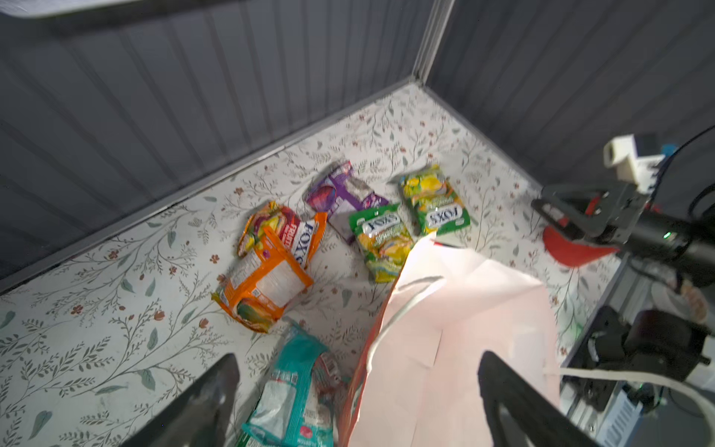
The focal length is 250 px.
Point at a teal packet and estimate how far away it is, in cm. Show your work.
Pixel: (294, 413)
Edges: (268, 379), (334, 411)
Span in the image = sqrt((334 - 268)^2 + (411 - 379)^2) = 73 px
Actual span ≈ 10.9 cm
Distance from the camera = focal length * actual span / span in the image = 250 * 10.9 / 73 = 37.3 cm
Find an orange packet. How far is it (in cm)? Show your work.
Pixel: (266, 280)
Edges: (238, 260), (286, 306)
Span in the image = sqrt((286 - 238)^2 + (306 - 260)^2) = 66 px
Actual span ≈ 11.4 cm
Distance from the camera = focal length * actual span / span in the image = 250 * 11.4 / 66 = 43.2 cm
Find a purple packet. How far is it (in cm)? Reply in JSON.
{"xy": [341, 194], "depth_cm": 53.2}
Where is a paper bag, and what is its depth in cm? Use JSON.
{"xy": [423, 382], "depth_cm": 43.2}
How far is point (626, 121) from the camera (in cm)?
52.2
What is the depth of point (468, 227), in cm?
58.4
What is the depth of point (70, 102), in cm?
34.1
